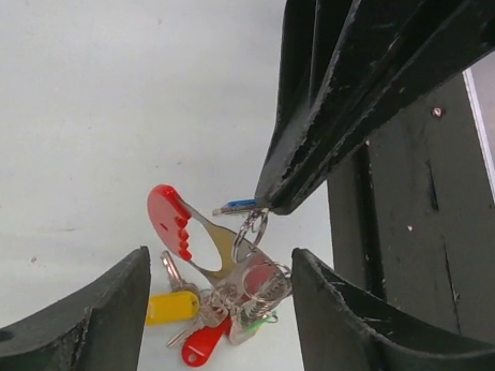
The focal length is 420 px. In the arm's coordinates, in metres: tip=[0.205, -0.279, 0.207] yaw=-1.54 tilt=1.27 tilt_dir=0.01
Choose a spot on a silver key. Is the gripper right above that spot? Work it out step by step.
Silver key: at (179, 283)
Where the gripper would land: (202, 321)
Offset right in the picture ≈ -0.019 m
Offset up in the picture ≈ 0.031 m
Picture right, in the arm's axes = (cos(yaw), sin(yaw)) = (cos(-1.54), sin(-1.54)) = (0.031, -1.000)
Picture up, in the arm's axes = (-sin(yaw), cos(yaw)) = (1.000, 0.031)
Move = offset right × picture right + offset up × picture up = -0.019 × (0.031, -1.000) + 0.031 × (1.000, 0.031) = (0.030, 0.020) m
Target = tip + move = (0.205, -0.279) + (0.030, 0.020) = (0.235, -0.259) m
Length of the move = √(0.030² + 0.020²) = 0.036 m
Lined up (within 0.02 m)? 0.036 ≥ 0.02, so no
